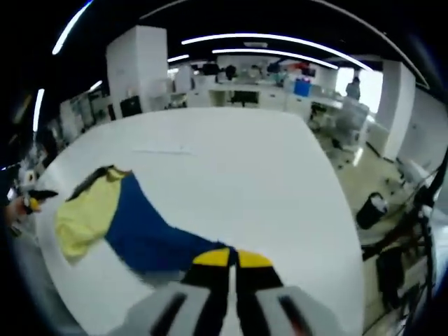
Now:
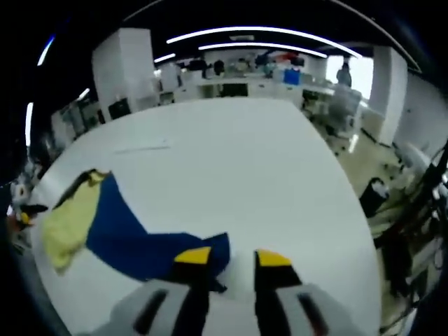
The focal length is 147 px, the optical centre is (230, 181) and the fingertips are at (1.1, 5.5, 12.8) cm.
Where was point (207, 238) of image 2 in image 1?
[216, 241]
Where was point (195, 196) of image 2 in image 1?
[210, 202]
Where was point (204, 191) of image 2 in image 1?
[217, 198]
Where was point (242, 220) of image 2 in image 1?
[246, 226]
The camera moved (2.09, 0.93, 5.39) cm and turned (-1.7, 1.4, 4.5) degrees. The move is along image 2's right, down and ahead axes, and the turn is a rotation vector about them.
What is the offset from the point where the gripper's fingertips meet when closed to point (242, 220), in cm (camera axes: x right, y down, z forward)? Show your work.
Same point in image 1: (246, 226)
Lens distortion: small
With the camera's turn undone = (246, 226) rotated by (1.7, -1.4, -4.5) degrees = (246, 220)
Disparity in x = 246 - 242 = 4 px, too small to triangulate
Estimated depth: about 20.7 cm
Right of the camera: about 1.8 cm
Down from the camera: about 5.6 cm
Offset = (right, down, depth) - fingertips = (1.8, 5.6, 20.7) - (1.1, 5.5, 12.8) = (0.7, 0.1, 7.9) cm
Between the fingers? no
